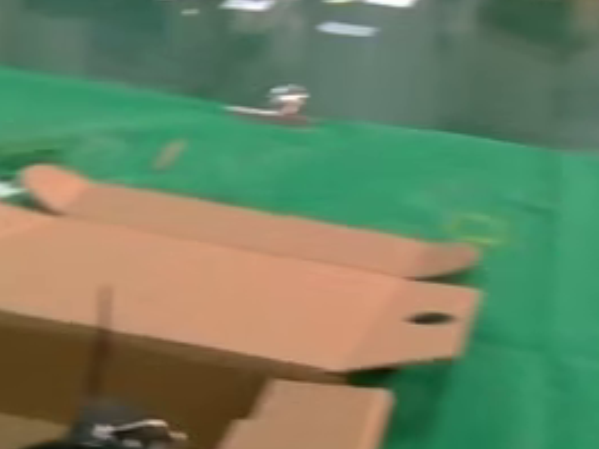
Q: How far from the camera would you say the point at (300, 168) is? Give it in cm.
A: 68.0
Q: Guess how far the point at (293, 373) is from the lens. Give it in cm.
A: 38.9
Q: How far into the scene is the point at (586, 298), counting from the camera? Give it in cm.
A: 53.0
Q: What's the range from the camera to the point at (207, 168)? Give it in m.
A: 0.676
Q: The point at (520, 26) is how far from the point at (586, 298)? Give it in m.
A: 3.124
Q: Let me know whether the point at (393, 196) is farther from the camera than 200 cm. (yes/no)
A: no
